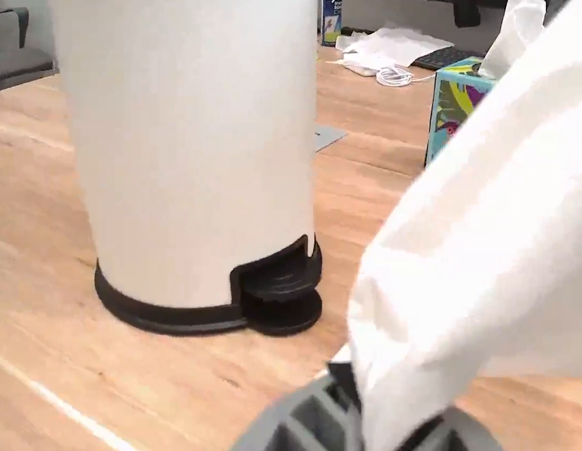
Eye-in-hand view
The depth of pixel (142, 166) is 32.1 centimetres.
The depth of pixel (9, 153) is 66.4 centimetres.
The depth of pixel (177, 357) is 35.4 centimetres.
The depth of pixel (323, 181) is 59.3 centimetres.
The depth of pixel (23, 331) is 37.7 centimetres.
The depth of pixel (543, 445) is 28.0 centimetres.
